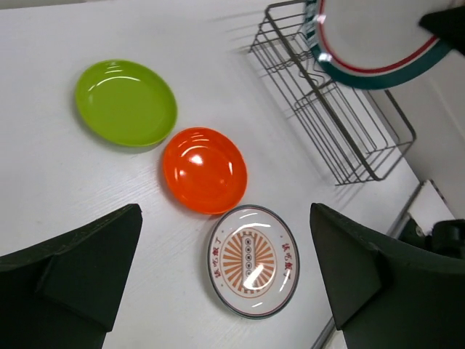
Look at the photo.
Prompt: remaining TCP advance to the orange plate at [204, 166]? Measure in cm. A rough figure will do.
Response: Around 23 centimetres to go.

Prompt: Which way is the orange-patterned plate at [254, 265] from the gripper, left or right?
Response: Right.

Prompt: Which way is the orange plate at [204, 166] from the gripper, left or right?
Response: left

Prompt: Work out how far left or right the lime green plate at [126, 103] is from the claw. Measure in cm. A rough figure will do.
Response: 16 centimetres to the left or so.

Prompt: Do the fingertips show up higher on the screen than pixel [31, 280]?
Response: Yes.

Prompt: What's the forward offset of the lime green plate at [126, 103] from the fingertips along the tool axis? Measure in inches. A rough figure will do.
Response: 11 inches along the approach axis.

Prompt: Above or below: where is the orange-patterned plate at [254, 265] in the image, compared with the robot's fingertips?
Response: In the image, the orange-patterned plate at [254, 265] is below the robot's fingertips.

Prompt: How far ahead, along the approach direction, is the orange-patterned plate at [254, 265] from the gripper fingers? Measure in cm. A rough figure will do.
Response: It's 10 centimetres.

